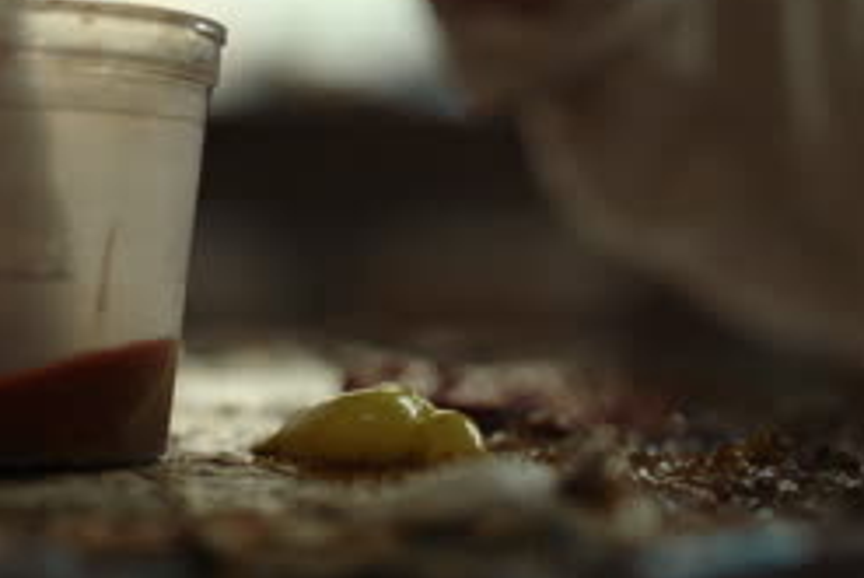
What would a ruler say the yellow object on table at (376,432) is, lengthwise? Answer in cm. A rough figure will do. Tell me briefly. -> Roughly 5 centimetres at its longest.
